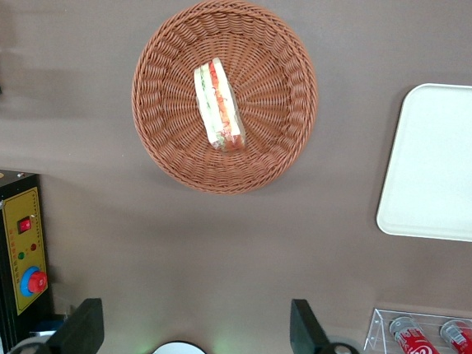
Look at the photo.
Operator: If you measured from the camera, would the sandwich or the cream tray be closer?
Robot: sandwich
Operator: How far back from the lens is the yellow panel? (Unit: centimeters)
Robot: 58.0
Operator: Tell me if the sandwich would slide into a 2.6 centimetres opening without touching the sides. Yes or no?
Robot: No
